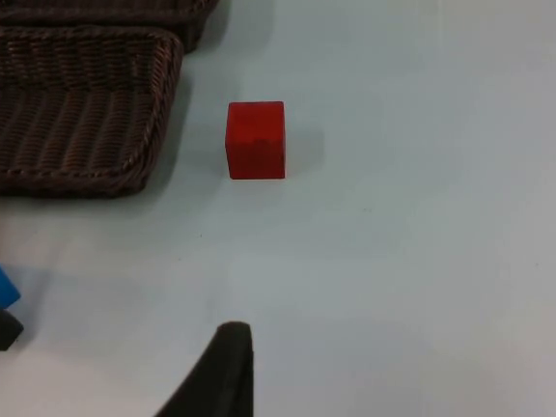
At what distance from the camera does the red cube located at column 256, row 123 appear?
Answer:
roughly 49.4 cm
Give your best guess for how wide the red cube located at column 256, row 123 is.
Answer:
roughly 4.9 cm
